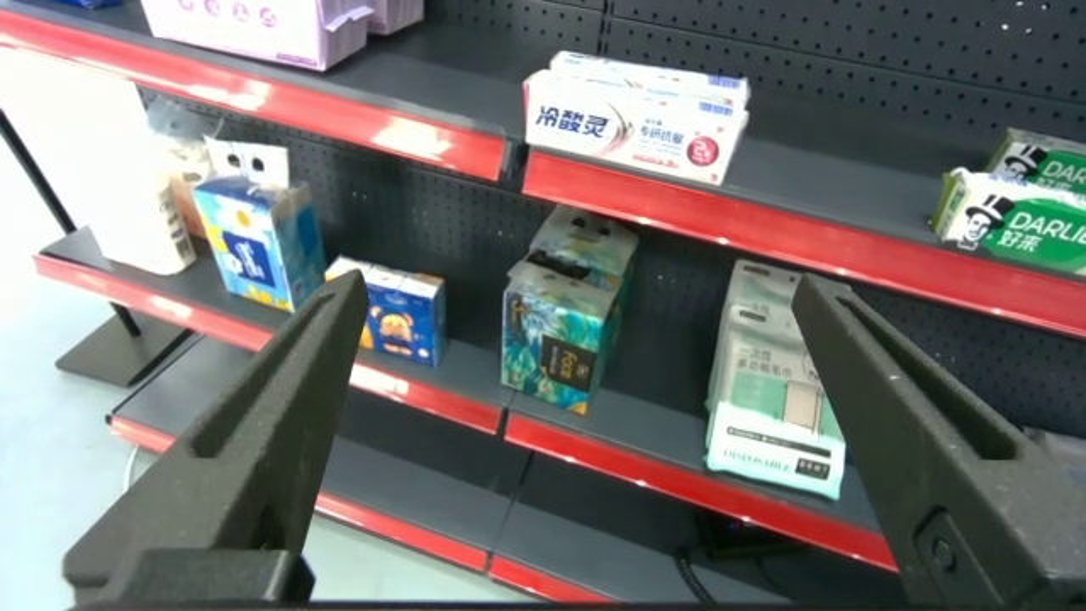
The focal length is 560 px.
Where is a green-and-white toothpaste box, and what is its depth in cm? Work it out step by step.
Position in the image: (1008, 219)
Edge pixels: (1007, 259), (1022, 180)
Size in the image = √((1022 − 1007)² + (259 − 180)²) = 80 px
Physical size ≈ 6.3 cm
Depth = focal length × physical size ÷ size in the image = 560 × 6.3 ÷ 80 = 44.1 cm
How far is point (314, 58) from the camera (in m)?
0.558
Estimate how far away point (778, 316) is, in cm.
81.1
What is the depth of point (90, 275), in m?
0.875
